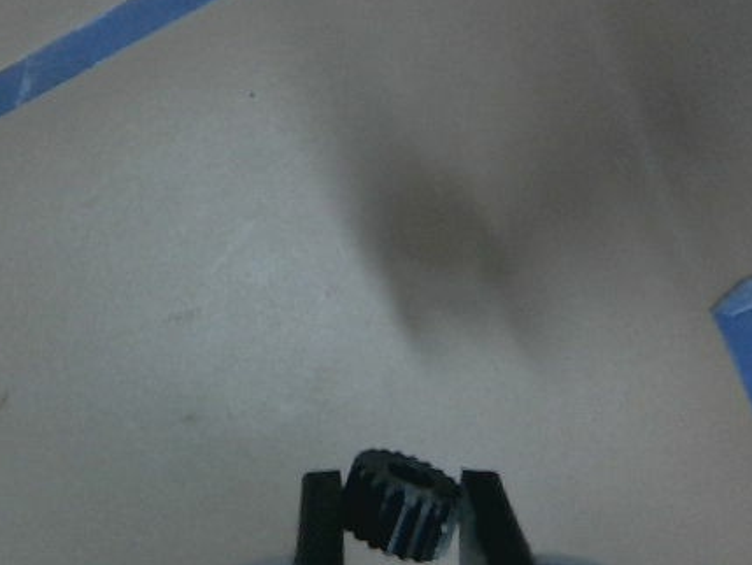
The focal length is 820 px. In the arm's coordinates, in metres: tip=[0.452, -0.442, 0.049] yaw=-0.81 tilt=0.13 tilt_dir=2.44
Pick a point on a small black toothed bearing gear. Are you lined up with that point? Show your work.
Small black toothed bearing gear: at (400, 502)
Going straight down, the gripper lands at: (400, 523)
Offset right in the image ~ 0.000 m
Offset up in the image ~ 0.011 m
Image right, in the arm's axes = (cos(yaw), sin(yaw)) = (cos(-0.81), sin(-0.81)) = (0.689, -0.724)
Image up, in the arm's axes = (-sin(yaw), cos(yaw)) = (0.724, 0.689)
Move = offset right * image right + offset up * image up = 0.000 * (0.689, -0.724) + 0.011 * (0.724, 0.689) = (0.008, 0.008) m
New position = tip + move = (0.452, -0.442) + (0.008, 0.008) = (0.460, -0.434) m
Length of the move = sqrt(0.008**2 + 0.008**2) = 0.011 m
Lined up (within 0.02 m)? 0.011 < 0.02, so yes
